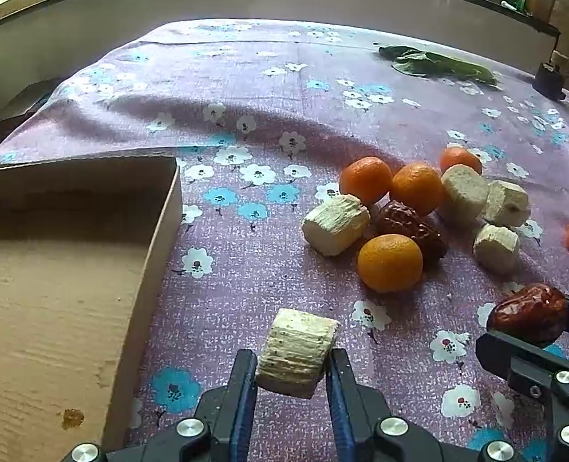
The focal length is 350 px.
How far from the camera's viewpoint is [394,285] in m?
0.169

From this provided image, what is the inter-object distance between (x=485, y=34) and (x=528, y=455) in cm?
139.9

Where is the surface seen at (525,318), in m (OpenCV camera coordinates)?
(0.104, 0.035, 0.122)

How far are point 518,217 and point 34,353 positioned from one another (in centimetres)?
30.9

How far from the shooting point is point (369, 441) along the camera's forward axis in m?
0.070

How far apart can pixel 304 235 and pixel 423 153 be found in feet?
0.497

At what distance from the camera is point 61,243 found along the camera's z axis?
0.193 meters

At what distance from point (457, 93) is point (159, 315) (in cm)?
43.6

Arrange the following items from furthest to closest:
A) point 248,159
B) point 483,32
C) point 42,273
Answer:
1. point 483,32
2. point 248,159
3. point 42,273

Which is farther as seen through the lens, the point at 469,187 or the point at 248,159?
the point at 248,159

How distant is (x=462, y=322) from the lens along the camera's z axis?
0.550 ft

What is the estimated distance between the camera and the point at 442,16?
3.317 ft

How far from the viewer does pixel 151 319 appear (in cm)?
16.1

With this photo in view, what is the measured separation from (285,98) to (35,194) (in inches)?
9.78

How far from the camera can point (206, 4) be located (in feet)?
3.534

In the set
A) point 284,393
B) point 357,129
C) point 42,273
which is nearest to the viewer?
point 284,393

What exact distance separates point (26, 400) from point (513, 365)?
0.217 metres

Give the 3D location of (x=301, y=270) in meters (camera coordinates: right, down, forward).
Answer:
(0.009, 0.022, 0.192)

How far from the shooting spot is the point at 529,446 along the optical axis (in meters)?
0.116

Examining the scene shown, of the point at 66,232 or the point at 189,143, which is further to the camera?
the point at 189,143

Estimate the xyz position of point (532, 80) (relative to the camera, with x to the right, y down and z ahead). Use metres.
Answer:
(0.477, -0.311, 0.519)

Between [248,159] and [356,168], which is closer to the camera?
[356,168]

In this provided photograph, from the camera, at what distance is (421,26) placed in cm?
105.3
